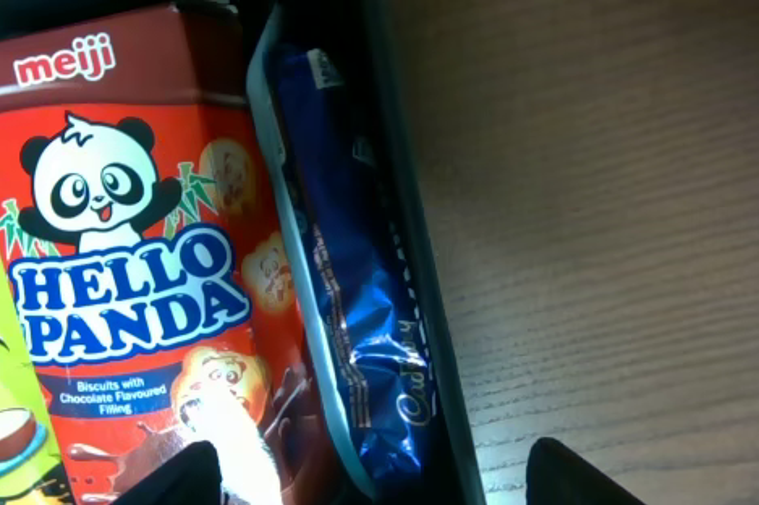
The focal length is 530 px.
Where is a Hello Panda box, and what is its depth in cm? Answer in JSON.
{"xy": [104, 114], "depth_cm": 12.3}
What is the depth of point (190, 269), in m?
0.129
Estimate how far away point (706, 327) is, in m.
0.179
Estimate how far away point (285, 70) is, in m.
0.136
